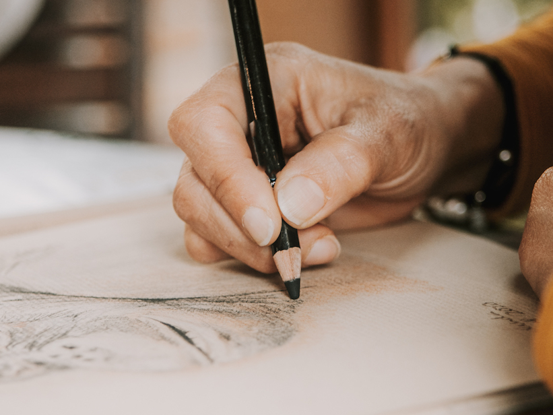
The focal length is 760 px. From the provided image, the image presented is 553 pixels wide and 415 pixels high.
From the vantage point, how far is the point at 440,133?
0.51 m

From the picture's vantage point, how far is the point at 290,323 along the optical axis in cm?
33

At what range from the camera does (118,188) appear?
0.68 m

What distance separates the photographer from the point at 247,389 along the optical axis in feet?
0.85

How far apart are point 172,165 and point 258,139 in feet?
1.20

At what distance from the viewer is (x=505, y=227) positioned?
0.58m

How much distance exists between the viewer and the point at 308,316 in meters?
0.34

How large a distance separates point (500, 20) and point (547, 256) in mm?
2059

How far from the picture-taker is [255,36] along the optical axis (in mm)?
406

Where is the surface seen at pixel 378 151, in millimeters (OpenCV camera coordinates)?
(60, -33, 449)

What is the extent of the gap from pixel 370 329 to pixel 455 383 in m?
0.06

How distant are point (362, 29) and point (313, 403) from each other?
63.6 inches

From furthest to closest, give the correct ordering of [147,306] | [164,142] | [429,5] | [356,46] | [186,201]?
[429,5] → [356,46] → [164,142] → [186,201] → [147,306]

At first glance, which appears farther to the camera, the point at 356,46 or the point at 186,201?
the point at 356,46

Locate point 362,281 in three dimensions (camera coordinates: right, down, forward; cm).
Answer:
(4, 4, 38)

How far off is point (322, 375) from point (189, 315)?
0.09 metres

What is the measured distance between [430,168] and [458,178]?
0.22 feet

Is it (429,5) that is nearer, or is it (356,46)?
(356,46)

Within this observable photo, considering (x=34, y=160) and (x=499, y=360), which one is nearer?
(x=499, y=360)

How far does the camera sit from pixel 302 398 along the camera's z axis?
0.25m

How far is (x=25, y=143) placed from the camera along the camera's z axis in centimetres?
84

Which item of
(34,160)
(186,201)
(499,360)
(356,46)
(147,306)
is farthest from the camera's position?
(356,46)

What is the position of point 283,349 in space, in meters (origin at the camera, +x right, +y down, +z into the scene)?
(0.00, 0.06, 0.29)
